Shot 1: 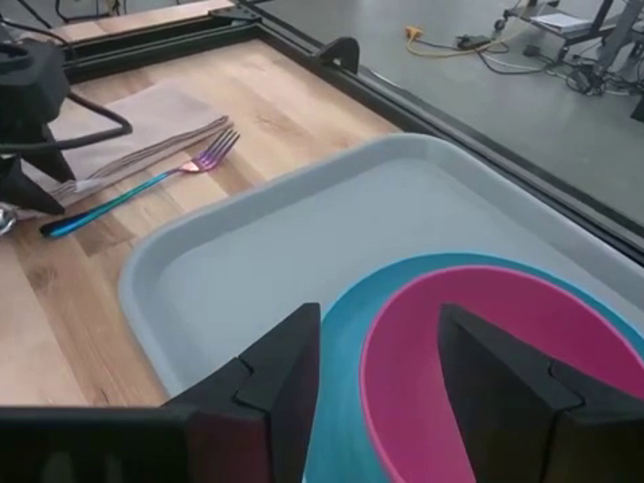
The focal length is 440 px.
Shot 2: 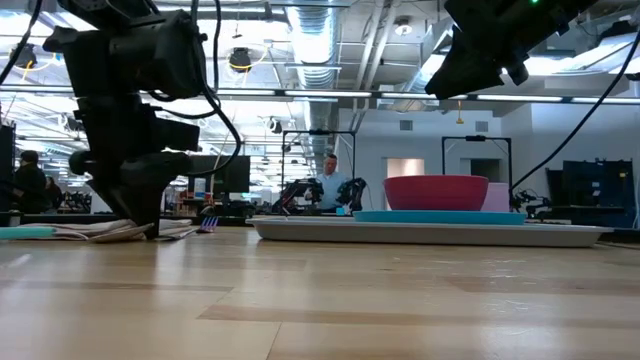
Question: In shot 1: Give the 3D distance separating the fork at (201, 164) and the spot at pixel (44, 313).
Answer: My estimate is 20.1 cm.

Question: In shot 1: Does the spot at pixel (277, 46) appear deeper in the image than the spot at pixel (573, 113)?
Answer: No.

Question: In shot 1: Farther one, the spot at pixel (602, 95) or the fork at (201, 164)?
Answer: Looks like the spot at pixel (602, 95).

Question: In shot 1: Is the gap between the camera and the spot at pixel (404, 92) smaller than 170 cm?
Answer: No.

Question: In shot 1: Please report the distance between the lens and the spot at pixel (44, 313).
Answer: That's 32.3 cm.

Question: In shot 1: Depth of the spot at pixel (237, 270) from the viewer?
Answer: 35.7 cm or so.

